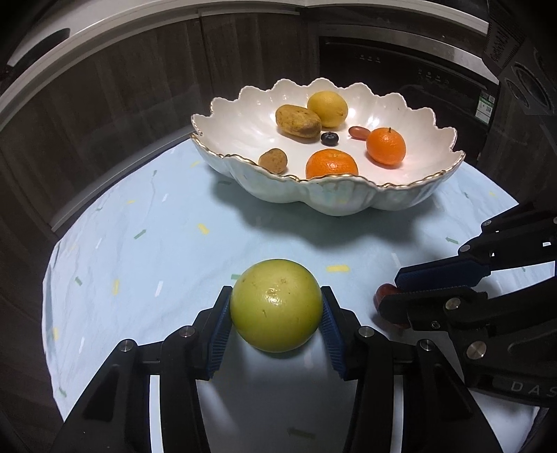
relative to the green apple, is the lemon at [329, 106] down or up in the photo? up
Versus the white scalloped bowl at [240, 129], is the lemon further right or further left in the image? right
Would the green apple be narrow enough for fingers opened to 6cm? yes
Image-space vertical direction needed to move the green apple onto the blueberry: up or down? up
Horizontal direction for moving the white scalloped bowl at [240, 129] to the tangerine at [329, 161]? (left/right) right
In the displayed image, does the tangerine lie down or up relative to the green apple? up
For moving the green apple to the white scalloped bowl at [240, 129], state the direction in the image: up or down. up
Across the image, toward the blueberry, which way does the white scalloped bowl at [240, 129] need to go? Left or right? right
